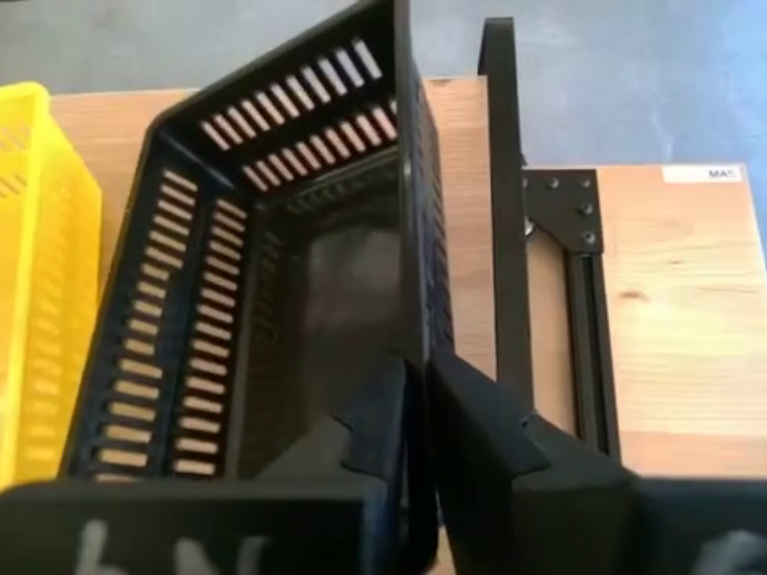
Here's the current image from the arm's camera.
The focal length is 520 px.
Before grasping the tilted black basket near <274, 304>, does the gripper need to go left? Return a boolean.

True

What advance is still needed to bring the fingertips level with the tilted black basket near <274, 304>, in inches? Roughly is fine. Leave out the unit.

3

